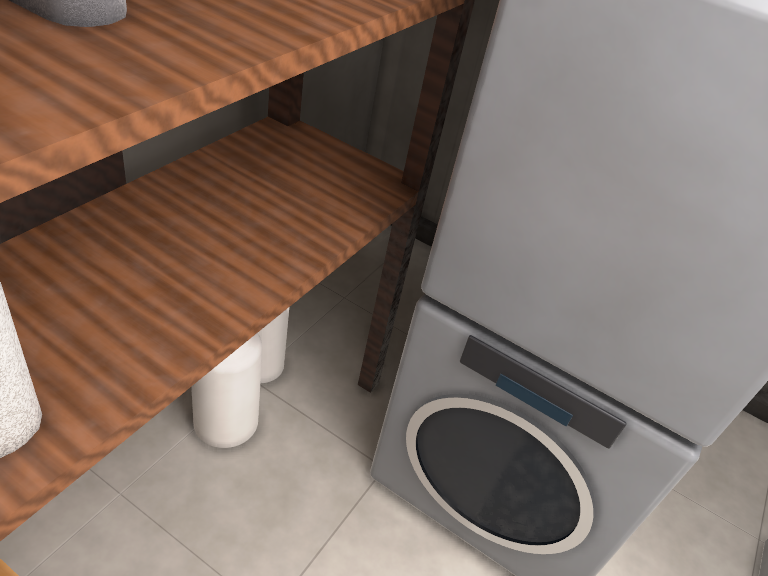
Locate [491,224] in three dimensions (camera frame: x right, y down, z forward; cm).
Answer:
(23.1, -13.6, 137.5)

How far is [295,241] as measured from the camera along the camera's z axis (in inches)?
62.01

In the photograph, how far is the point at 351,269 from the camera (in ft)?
9.701

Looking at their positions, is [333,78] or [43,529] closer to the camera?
[43,529]

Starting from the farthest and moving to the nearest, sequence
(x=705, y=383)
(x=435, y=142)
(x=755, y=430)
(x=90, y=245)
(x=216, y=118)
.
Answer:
(x=755, y=430) → (x=216, y=118) → (x=435, y=142) → (x=90, y=245) → (x=705, y=383)

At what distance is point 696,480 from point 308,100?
2.086 metres

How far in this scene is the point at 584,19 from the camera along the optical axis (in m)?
1.067

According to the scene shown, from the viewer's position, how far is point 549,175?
1244 mm

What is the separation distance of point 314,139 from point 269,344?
29.24 inches

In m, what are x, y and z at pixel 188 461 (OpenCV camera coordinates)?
(-0.644, 0.572, 2.109)

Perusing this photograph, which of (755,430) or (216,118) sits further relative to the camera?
(755,430)

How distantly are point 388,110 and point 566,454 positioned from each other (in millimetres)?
1948

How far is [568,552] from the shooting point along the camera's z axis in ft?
5.871

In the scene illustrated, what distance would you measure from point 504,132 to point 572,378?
24.12 inches

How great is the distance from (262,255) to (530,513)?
1.027 meters

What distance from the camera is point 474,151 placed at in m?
1.307

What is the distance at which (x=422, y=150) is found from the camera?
1.753m

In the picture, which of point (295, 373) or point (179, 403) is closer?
point (179, 403)

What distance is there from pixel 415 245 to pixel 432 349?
5.061ft

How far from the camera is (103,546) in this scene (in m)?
1.865

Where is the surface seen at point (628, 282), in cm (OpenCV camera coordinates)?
(48.4, -1.1, 126.7)

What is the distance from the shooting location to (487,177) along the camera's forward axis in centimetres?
132.2

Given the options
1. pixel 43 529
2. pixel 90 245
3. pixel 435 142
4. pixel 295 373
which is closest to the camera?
pixel 90 245
